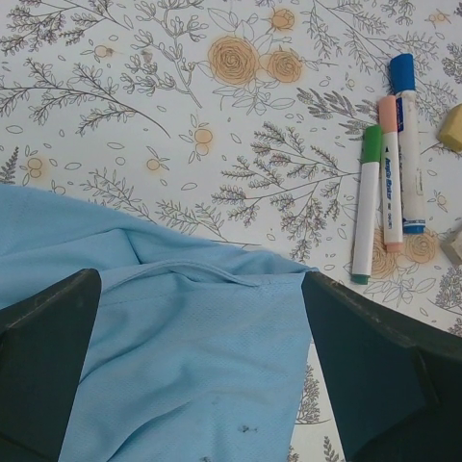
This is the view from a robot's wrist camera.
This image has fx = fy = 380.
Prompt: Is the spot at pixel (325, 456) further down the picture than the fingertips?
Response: yep

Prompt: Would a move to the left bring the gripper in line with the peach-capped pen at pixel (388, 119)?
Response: nope

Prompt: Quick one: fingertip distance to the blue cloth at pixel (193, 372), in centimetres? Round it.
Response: 11 centimetres

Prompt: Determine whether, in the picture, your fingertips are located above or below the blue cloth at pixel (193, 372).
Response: above

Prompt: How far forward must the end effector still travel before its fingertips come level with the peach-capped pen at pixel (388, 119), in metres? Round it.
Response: 0.17 metres

